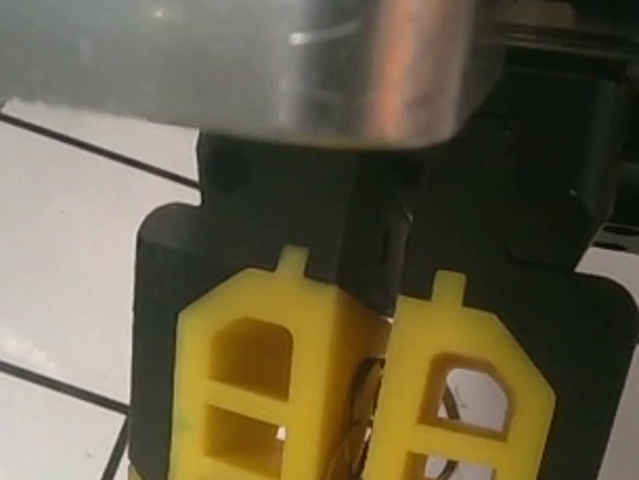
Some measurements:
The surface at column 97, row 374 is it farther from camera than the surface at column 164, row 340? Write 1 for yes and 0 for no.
1
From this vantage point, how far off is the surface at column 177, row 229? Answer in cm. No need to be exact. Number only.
10
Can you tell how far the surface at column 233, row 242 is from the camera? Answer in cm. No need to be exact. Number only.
10
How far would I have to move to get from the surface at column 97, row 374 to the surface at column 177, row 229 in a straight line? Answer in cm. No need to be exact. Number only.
21
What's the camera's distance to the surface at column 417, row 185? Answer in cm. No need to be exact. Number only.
10
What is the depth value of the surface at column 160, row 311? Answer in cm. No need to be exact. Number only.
10
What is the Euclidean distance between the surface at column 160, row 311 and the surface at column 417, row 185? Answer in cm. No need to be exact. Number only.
4
